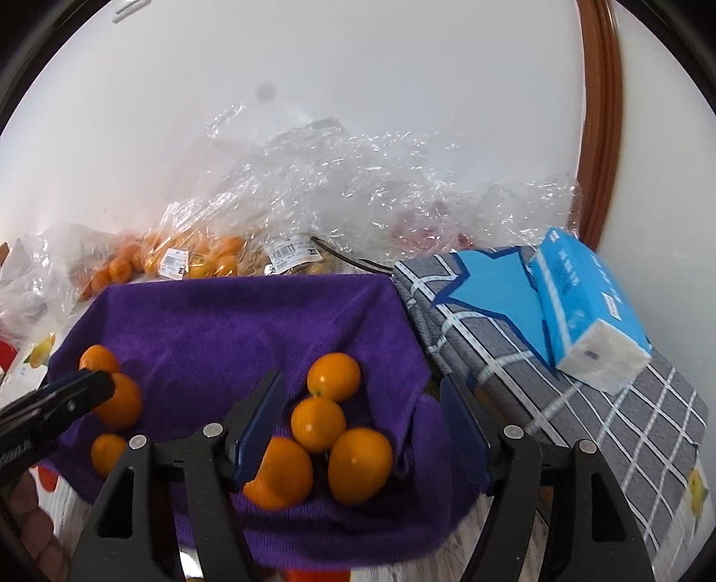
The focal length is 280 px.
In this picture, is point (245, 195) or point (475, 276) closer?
point (475, 276)

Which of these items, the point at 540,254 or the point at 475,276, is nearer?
the point at 475,276

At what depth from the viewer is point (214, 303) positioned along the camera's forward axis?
233 mm

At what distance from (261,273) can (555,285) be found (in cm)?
28.4

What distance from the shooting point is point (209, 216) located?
30.8cm

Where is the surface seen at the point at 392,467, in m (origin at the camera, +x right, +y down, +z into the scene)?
(0.015, 0.080, 0.119)

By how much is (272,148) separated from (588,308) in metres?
0.379

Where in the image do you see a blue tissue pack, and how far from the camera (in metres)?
(586, 304), 0.145 metres

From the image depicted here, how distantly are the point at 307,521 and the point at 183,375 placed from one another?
14.4 centimetres

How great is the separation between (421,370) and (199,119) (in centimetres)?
41.4

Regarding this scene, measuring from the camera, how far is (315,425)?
0.135m

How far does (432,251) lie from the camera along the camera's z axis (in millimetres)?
274

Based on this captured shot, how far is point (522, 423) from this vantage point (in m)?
0.121

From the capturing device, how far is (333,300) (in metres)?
0.232

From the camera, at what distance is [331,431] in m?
0.134

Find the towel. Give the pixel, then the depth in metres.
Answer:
[250,322], 0.228 metres

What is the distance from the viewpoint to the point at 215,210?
0.309 metres

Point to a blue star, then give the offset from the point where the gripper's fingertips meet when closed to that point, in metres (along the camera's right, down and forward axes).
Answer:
(514,322), offset (0.118, -0.023, 0.063)

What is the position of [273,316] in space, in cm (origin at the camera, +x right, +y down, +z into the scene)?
(-7.9, 1.1, 23.5)
